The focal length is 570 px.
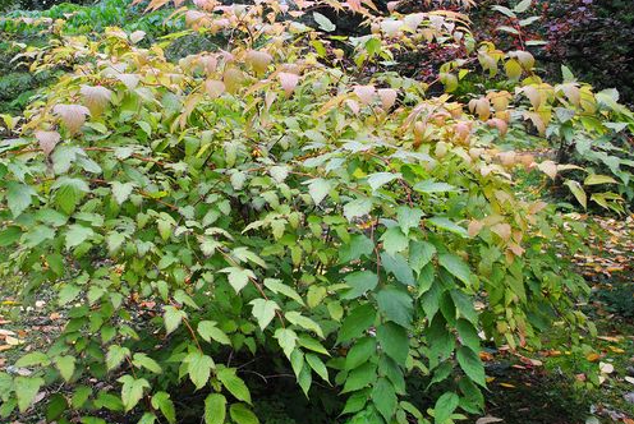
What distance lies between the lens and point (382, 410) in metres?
1.30

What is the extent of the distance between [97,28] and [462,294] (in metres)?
6.00

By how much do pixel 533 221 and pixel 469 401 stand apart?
25.8 inches

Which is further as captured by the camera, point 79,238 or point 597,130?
point 597,130

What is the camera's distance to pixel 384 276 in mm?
1380

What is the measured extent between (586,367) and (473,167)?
160cm

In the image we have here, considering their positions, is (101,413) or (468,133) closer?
(468,133)

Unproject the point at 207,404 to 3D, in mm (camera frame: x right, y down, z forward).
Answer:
(-274, 481, 1398)

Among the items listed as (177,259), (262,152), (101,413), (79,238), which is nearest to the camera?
(79,238)

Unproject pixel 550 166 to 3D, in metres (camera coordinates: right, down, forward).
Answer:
(0.57, -0.11, 1.47)

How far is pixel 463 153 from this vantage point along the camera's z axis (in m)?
1.55

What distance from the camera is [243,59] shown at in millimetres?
1773

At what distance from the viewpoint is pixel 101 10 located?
231 inches

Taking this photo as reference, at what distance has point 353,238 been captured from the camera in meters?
1.42

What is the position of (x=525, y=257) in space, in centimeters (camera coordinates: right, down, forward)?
(77, 17, 219)

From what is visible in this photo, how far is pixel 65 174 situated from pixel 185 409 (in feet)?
3.60

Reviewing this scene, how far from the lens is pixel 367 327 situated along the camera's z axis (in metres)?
1.31

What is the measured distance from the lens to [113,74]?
1.63 m

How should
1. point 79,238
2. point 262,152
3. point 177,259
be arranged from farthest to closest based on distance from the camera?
point 262,152, point 177,259, point 79,238

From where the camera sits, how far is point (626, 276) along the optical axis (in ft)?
15.4

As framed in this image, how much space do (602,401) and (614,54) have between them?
218 centimetres

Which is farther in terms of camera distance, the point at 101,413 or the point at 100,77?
the point at 101,413

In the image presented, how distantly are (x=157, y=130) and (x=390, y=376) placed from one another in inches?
43.9
